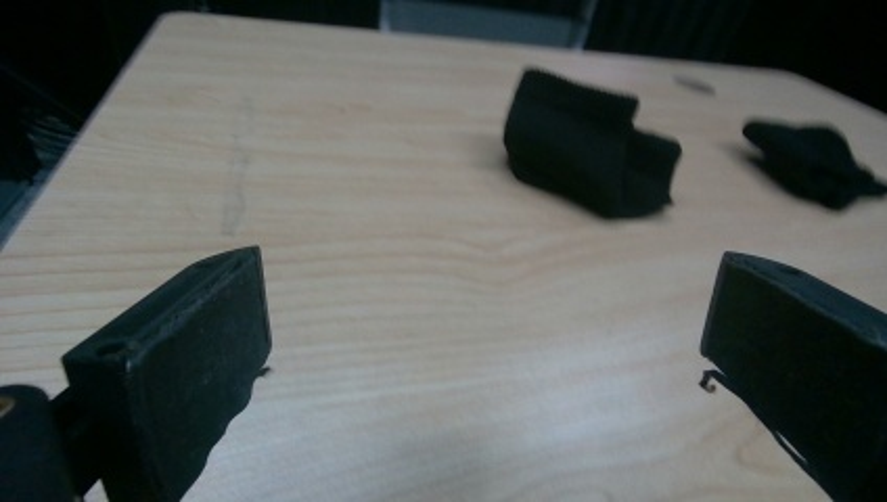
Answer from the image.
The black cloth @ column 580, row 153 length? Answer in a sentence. A ruler laid along the black cloth @ column 580, row 153 would read about 4.1 inches.
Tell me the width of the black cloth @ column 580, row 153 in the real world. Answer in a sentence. The black cloth @ column 580, row 153 measures 2.5 inches across.
